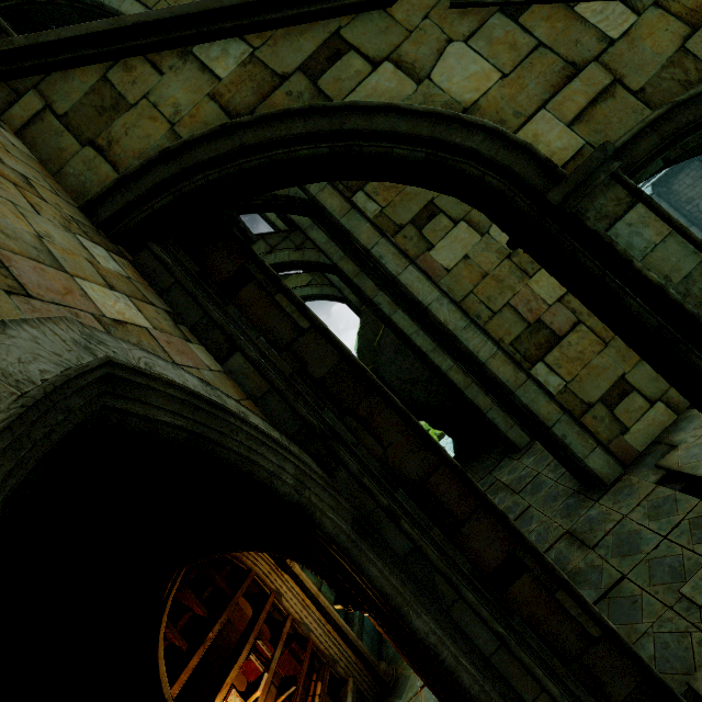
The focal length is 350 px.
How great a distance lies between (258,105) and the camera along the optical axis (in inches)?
145

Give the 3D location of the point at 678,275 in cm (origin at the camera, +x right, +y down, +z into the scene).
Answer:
(288, -66, 309)

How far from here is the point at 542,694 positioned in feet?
9.62

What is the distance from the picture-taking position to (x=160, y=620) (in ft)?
11.9

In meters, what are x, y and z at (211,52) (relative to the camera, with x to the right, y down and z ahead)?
(-1.51, -3.23, 3.79)

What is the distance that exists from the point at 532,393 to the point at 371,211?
5.20 m

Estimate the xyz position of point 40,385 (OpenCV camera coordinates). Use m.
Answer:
(-1.11, 0.12, 1.26)

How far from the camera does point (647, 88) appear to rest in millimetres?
3391

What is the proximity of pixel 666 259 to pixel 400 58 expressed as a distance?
3210mm

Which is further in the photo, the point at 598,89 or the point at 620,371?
the point at 620,371

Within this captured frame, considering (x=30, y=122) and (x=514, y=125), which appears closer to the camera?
(x=514, y=125)

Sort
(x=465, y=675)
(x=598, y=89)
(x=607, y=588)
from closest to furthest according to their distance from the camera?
(x=465, y=675) → (x=598, y=89) → (x=607, y=588)

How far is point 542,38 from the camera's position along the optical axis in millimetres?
3525

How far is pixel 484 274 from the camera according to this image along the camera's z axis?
297 inches

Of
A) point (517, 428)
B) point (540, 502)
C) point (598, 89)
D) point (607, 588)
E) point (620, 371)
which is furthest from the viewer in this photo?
point (517, 428)

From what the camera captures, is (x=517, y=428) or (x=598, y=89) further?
(x=517, y=428)

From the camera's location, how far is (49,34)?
3746 mm

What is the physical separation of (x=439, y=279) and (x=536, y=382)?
9.60 ft

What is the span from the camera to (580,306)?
24.0ft

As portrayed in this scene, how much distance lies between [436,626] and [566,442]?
5409mm

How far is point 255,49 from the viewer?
3.75m

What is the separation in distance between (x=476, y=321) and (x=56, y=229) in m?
6.78

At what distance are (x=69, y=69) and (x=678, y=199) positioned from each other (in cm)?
3277
